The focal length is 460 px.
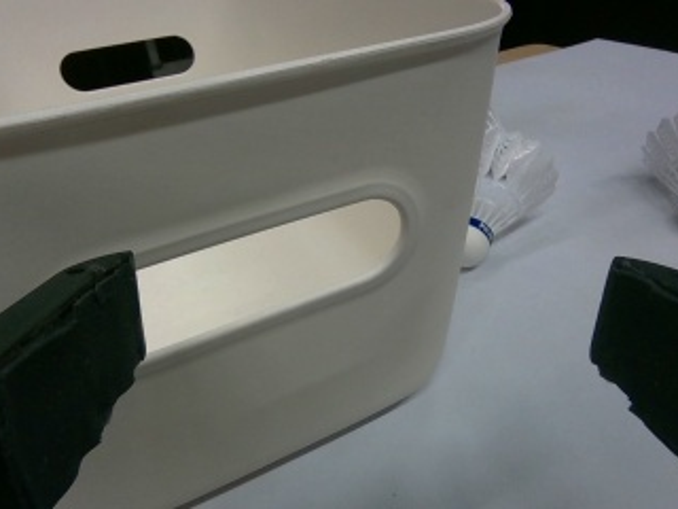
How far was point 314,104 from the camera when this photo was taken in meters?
0.11

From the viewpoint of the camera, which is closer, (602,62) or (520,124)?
(520,124)

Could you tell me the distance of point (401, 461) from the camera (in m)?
0.18

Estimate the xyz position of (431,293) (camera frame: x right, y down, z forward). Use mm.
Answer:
(33, 14, 168)

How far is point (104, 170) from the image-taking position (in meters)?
0.09

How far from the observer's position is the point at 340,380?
0.17m

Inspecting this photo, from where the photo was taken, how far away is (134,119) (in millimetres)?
89

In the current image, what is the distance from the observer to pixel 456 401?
199 mm

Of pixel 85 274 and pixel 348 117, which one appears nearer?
pixel 85 274

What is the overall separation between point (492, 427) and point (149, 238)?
15.5 cm

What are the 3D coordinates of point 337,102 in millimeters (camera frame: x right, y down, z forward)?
(0, -36, 109)

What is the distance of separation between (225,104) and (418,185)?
0.06 meters

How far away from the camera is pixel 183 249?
10.9 centimetres

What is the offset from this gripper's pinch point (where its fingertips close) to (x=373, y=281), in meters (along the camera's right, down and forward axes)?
(0.005, 0.001, 0.035)

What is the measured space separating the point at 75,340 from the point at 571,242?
28.2 cm

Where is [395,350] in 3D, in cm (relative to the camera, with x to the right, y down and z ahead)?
(2.1, 3.6, 17.5)

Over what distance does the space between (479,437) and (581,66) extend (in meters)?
0.51

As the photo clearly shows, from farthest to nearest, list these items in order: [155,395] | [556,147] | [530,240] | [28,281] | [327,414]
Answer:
[556,147] > [530,240] > [327,414] > [155,395] > [28,281]

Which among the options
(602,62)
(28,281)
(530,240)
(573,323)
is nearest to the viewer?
(28,281)

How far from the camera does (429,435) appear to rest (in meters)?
0.19

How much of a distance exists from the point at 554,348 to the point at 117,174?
0.667 ft

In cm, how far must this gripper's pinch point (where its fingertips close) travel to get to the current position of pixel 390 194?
3.3

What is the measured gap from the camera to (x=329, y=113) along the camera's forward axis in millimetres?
109

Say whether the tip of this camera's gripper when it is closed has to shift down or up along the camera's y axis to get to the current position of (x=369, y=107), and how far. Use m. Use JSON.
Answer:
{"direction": "up", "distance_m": 0.044}

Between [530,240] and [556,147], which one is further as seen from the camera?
[556,147]

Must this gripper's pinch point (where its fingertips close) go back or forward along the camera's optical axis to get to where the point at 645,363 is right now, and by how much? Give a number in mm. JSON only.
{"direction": "back", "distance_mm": 35}

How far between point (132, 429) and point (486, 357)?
155 millimetres
